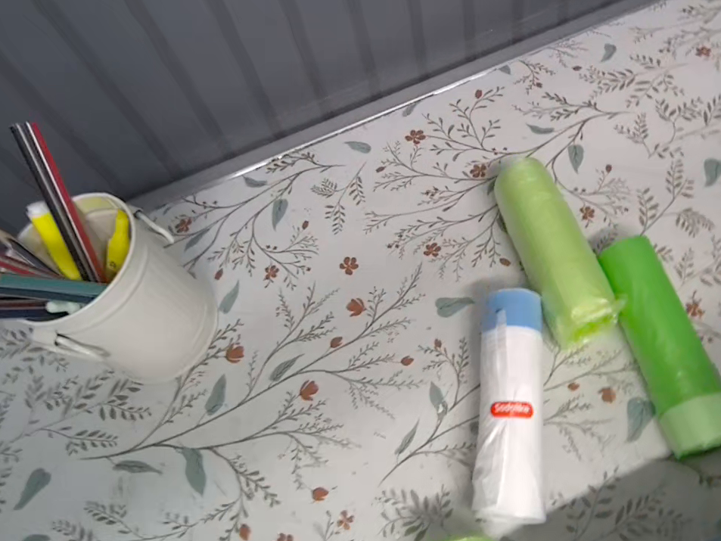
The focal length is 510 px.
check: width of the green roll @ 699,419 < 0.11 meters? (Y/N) Y
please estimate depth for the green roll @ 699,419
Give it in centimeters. 32.1 centimeters
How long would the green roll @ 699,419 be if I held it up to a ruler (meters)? 0.144 meters
